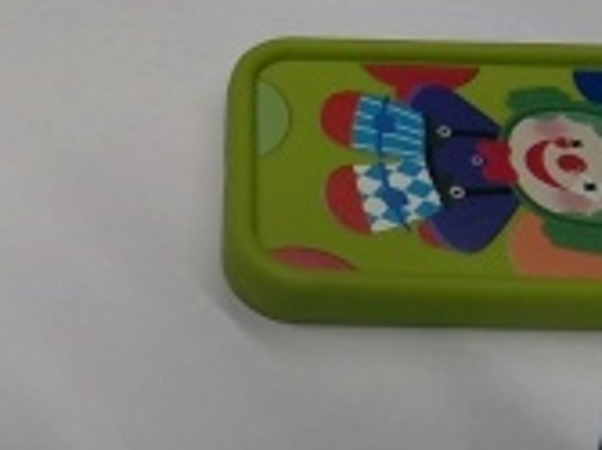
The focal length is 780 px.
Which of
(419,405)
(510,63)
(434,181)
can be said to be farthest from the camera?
(510,63)

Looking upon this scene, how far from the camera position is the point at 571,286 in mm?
159

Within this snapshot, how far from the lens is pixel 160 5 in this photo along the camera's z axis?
0.22 meters

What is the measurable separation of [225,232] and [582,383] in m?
0.07

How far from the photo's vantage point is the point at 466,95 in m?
0.19

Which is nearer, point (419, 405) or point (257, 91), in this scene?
point (419, 405)

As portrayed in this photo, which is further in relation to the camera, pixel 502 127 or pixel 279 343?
pixel 502 127

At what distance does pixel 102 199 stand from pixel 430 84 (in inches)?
3.13

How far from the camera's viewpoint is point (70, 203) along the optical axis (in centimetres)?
17.2

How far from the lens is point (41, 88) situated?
19.5 centimetres

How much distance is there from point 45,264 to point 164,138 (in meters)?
0.04

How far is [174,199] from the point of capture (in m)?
0.18

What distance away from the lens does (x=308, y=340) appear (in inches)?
6.15

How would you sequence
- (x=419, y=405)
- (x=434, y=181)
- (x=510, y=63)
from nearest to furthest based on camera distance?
(x=419, y=405) < (x=434, y=181) < (x=510, y=63)

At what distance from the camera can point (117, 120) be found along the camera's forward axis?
190 mm

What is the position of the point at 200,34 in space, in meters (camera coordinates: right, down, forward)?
(-0.028, -0.051, 0.214)

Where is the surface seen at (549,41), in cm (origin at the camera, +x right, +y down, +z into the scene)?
(6.2, -4.6, 22.2)

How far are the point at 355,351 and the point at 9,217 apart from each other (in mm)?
81

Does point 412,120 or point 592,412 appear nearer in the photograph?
point 592,412

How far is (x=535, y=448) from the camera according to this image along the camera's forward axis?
5.79 inches

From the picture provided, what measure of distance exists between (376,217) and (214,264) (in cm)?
3.4

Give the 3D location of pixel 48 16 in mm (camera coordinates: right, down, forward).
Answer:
(-70, -58, 214)

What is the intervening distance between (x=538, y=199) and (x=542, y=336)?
28 mm
